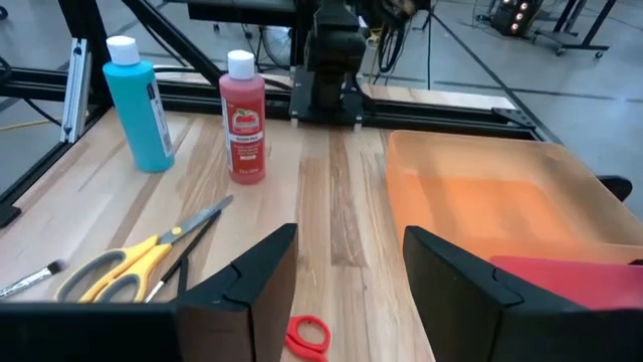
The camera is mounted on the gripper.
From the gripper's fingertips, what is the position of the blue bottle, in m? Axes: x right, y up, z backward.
-0.219, 0.138, -0.238

